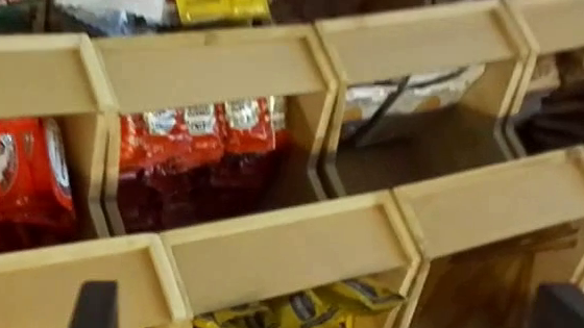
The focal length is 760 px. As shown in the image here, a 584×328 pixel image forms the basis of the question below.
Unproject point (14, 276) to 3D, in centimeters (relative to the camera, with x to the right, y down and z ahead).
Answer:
(-13.4, 5.4, 35.3)

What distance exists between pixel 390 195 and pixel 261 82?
11.1cm

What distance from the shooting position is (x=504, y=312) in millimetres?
688

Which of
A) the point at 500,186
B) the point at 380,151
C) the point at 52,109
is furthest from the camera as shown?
the point at 380,151

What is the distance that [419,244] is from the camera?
49.4 cm

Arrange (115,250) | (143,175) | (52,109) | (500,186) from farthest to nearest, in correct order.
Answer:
(500,186), (143,175), (52,109), (115,250)

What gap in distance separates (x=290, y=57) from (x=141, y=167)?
12.6 centimetres

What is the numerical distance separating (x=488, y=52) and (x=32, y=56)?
0.352 m

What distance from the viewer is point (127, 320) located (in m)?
0.374

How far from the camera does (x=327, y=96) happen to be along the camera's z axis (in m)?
0.533

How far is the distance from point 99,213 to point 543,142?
1.491 ft

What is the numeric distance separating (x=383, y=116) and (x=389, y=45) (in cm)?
8.5

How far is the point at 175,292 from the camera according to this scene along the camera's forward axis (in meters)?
0.393

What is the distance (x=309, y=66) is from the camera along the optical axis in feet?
1.755

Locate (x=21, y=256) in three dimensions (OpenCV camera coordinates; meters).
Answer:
(-0.132, 0.045, 0.358)

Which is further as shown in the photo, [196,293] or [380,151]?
[380,151]

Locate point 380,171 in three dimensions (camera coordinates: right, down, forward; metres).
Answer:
(0.074, 0.007, 0.686)

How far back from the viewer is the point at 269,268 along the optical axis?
43.7cm

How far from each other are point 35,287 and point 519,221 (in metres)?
0.336

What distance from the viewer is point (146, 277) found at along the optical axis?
0.391m

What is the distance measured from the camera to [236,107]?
52.7cm
